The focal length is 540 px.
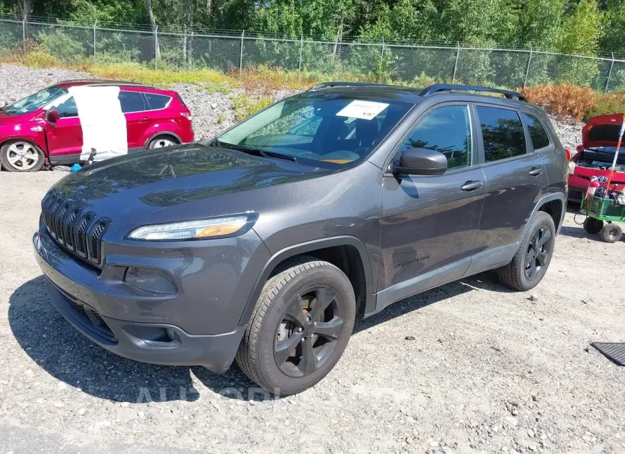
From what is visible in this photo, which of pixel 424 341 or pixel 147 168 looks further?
pixel 424 341

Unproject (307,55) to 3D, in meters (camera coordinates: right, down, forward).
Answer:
(-0.21, -7.01, 21.92)

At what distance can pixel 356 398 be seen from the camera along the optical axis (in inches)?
129

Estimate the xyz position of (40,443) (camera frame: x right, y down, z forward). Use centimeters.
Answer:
(-135, 107, 267)

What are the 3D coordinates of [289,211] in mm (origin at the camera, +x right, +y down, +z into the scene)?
(-122, -84, 2908)

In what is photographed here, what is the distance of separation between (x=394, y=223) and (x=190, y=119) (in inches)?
348

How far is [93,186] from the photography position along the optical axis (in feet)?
10.5

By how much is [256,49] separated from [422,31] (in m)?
12.2

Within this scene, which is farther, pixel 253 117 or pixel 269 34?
pixel 269 34

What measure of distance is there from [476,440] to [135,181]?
2.43 meters

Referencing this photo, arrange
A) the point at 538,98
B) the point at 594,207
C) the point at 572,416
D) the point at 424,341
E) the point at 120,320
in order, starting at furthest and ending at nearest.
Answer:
1. the point at 538,98
2. the point at 594,207
3. the point at 424,341
4. the point at 572,416
5. the point at 120,320

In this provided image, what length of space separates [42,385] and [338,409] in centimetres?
173

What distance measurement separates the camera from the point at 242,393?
3.24m

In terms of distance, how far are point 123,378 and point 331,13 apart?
1181 inches

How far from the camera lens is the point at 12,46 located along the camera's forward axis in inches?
837

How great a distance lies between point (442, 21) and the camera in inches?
1114

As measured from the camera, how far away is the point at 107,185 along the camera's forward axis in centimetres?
316

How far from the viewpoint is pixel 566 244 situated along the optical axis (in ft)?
24.0

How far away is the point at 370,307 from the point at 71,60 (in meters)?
21.2

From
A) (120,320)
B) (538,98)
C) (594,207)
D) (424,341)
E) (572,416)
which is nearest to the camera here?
(120,320)

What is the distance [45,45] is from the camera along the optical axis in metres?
21.2

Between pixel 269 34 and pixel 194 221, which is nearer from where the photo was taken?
pixel 194 221

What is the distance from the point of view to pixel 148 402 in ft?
10.1
